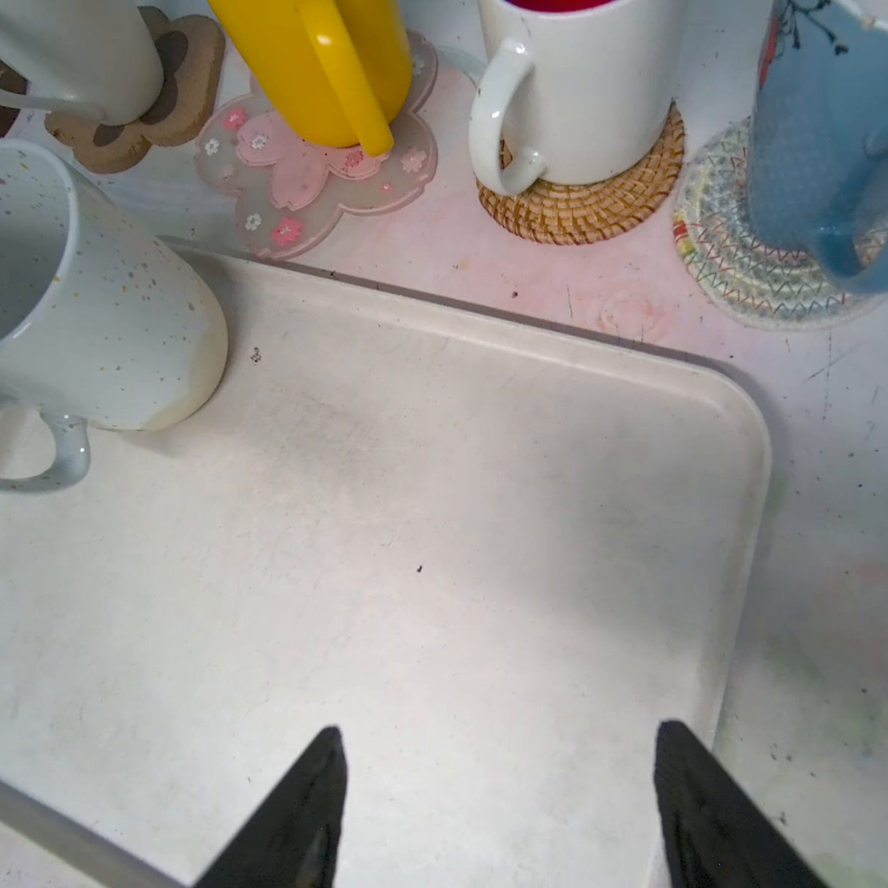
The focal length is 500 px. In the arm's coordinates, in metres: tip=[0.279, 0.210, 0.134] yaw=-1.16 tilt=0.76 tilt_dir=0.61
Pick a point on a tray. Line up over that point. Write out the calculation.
Tray: at (431, 547)
Spot straight below the gripper: (543, 673)
Offset right in the picture ≈ -0.051 m
Offset up in the picture ≈ 0.049 m
Picture right, in the arm's axes = (cos(yaw), sin(yaw)) = (cos(-1.16), sin(-1.16)) = (0.399, -0.917)
Picture up, in the arm's axes = (-sin(yaw), cos(yaw)) = (0.917, 0.399)
Move = offset right × picture right + offset up × picture up = -0.051 × (0.399, -0.917) + 0.049 × (0.917, 0.399) = (0.025, 0.066) m
Target = tip + move = (0.279, 0.210) + (0.025, 0.066) = (0.304, 0.276) m
Length of the move = √(0.025² + 0.066²) = 0.071 m
Lined up to begin with (within 0.02 m)? 0.071 ≥ 0.02, so no
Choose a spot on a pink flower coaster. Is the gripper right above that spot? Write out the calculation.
Pink flower coaster: at (292, 180)
Spot straight below the gripper: (543, 673)
Offset right in the picture ≈ -0.142 m
Offset up in the picture ≈ 0.250 m
Picture right, in the arm's axes = (cos(yaw), sin(yaw)) = (cos(-1.16), sin(-1.16)) = (0.399, -0.917)
Picture up, in the arm's axes = (-sin(yaw), cos(yaw)) = (0.917, 0.399)
Move = offset right × picture right + offset up × picture up = -0.142 × (0.399, -0.917) + 0.250 × (0.917, 0.399) = (0.173, 0.230) m
Target = tip + move = (0.279, 0.210) + (0.173, 0.230) = (0.452, 0.440) m
Length of the move = √(0.173² + 0.230²) = 0.288 m
Lined up (within 0.02 m)? 0.288 ≥ 0.02, so no
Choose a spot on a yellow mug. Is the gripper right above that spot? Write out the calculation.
Yellow mug: at (327, 53)
Spot straight below the gripper: (543, 673)
Offset right in the picture ≈ -0.077 m
Offset up in the picture ≈ 0.228 m
Picture right, in the arm's axes = (cos(yaw), sin(yaw)) = (cos(-1.16), sin(-1.16)) = (0.399, -0.917)
Picture up, in the arm's axes = (-sin(yaw), cos(yaw)) = (0.917, 0.399)
Move = offset right × picture right + offset up × picture up = -0.077 × (0.399, -0.917) + 0.228 × (0.917, 0.399) = (0.178, 0.162) m
Target = tip + move = (0.279, 0.210) + (0.178, 0.162) = (0.457, 0.372) m
Length of the move = √(0.178² + 0.162²) = 0.241 m
Lined up (within 0.02 m)? 0.241 ≥ 0.02, so no
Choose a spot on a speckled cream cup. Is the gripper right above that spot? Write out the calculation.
Speckled cream cup: at (21, 269)
Spot straight below the gripper: (543, 673)
Offset right in the picture ≈ -0.230 m
Offset up in the picture ≈ 0.161 m
Picture right, in the arm's axes = (cos(yaw), sin(yaw)) = (cos(-1.16), sin(-1.16)) = (0.399, -0.917)
Picture up, in the arm's axes = (-sin(yaw), cos(yaw)) = (0.917, 0.399)
Move = offset right × picture right + offset up × picture up = -0.230 × (0.399, -0.917) + 0.161 × (0.917, 0.399) = (0.056, 0.275) m
Target = tip + move = (0.279, 0.210) + (0.056, 0.275) = (0.335, 0.485) m
Length of the move = √(0.056² + 0.275²) = 0.281 m
Lined up (within 0.02 m)? 0.281 ≥ 0.02, so no
